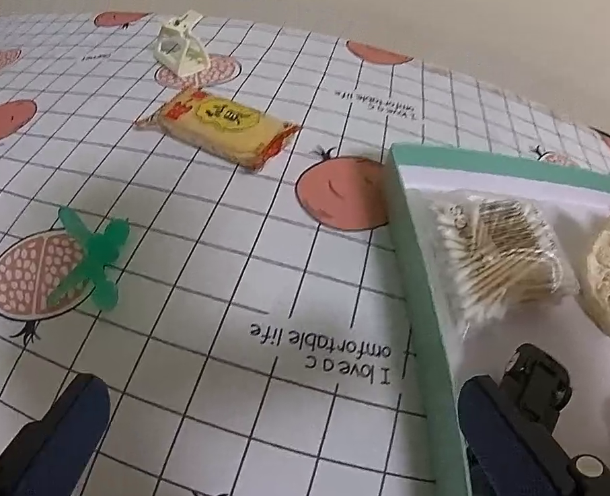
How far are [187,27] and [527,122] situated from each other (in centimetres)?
31.7

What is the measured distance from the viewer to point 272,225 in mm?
227

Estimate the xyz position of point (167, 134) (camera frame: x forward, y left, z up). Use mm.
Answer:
(266, 94, 78)

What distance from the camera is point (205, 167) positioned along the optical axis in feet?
0.820

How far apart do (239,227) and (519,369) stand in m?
0.158

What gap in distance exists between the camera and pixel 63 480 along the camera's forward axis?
69 mm

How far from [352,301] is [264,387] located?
62 millimetres

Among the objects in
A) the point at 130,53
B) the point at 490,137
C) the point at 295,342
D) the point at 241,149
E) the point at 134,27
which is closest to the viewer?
the point at 295,342

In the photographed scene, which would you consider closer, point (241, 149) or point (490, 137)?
point (241, 149)

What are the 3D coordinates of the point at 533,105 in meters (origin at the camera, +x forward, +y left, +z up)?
(0.366, -0.239, 0.148)

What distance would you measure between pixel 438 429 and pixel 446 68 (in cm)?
35.4

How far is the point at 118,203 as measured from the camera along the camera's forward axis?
225mm

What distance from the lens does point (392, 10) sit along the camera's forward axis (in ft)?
1.310

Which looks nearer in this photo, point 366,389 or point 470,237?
point 366,389

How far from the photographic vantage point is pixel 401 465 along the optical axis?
6.15 inches

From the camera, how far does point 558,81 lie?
397mm

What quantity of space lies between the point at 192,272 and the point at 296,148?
0.379 ft

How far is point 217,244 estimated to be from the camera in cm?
21.5

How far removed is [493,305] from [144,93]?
28.9cm

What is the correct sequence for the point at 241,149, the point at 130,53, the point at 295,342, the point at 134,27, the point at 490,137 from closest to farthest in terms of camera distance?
1. the point at 295,342
2. the point at 241,149
3. the point at 490,137
4. the point at 130,53
5. the point at 134,27

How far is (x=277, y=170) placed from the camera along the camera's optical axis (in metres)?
0.255

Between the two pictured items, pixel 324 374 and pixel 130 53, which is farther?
pixel 130 53

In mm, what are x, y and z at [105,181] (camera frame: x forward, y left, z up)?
(234, 123, 42)
